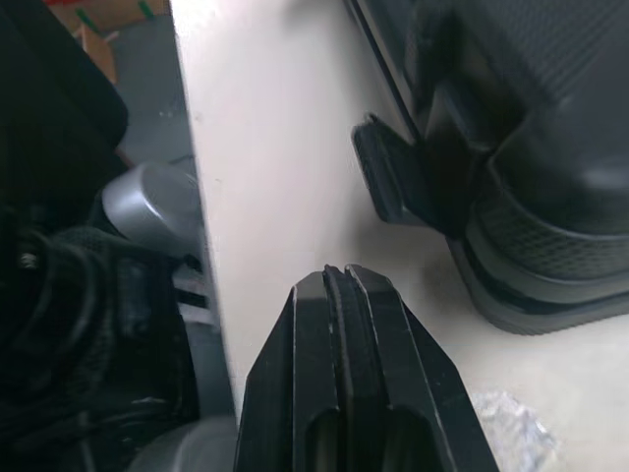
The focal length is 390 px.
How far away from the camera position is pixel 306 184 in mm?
150

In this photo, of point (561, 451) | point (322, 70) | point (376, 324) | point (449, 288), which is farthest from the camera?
point (322, 70)

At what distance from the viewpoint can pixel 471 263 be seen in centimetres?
9.1

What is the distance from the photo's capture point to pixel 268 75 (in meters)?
0.19

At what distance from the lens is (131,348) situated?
224mm

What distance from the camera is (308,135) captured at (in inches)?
6.36

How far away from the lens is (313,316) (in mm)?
70

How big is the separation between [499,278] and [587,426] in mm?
42

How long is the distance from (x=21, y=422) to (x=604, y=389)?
0.24m

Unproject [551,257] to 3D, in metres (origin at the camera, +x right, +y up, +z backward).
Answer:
(0.039, -0.003, -0.063)

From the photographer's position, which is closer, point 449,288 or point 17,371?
point 449,288

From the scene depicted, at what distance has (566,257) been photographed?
0.06 meters

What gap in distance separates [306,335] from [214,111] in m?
0.15

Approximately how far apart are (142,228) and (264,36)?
189 mm

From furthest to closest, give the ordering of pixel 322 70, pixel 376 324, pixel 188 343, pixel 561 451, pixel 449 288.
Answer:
pixel 188 343, pixel 322 70, pixel 449 288, pixel 561 451, pixel 376 324

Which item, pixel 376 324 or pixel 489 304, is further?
pixel 489 304

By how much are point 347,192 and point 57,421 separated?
191 millimetres

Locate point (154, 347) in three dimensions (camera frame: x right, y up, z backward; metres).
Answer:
(-0.099, -0.068, -0.239)

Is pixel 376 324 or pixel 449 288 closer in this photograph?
pixel 376 324

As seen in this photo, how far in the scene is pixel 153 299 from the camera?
0.830 ft

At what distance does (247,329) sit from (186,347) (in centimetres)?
15.8

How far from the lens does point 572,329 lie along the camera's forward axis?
0.10m

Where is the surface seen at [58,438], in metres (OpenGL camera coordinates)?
(-0.133, -0.104, -0.199)
